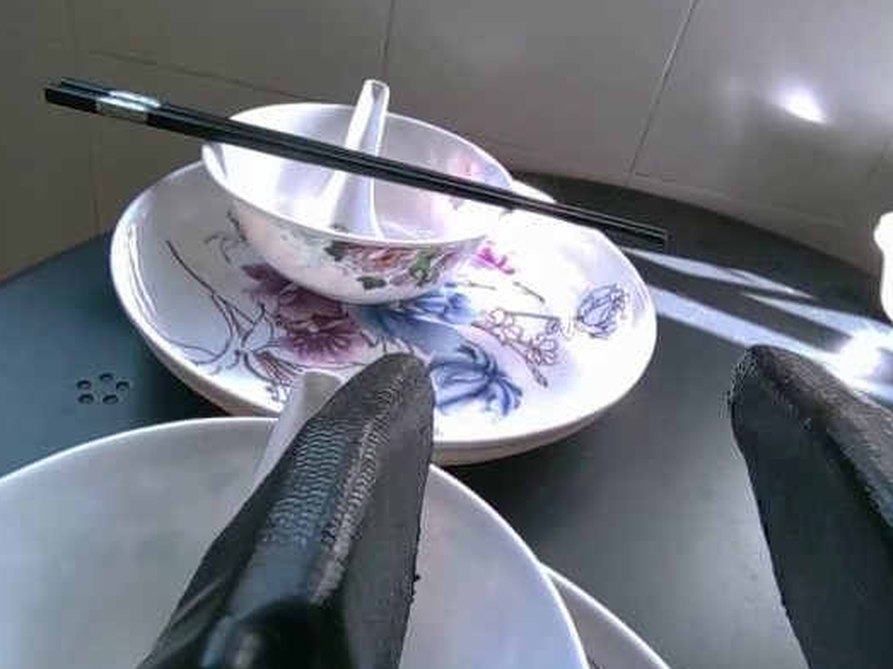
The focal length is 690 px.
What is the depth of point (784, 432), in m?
0.083
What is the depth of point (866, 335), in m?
0.449
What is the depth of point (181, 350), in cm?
23.4
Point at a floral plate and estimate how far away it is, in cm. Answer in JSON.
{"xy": [535, 340], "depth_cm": 30.7}
